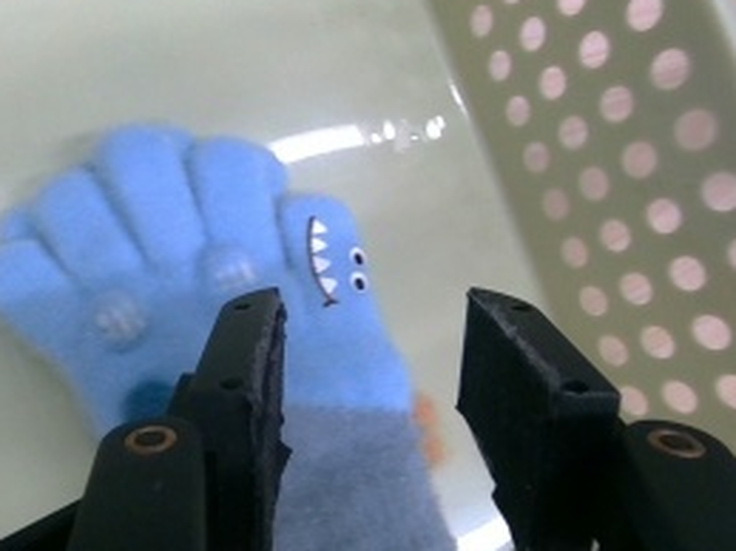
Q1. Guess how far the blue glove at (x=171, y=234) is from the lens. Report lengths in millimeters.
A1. 148 mm

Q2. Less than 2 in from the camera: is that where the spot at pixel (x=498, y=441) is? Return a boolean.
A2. false

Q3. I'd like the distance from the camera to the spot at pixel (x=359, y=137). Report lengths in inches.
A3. 7.6 in

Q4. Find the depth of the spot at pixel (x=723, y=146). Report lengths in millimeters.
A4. 140 mm

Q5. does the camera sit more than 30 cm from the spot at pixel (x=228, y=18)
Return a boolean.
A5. false

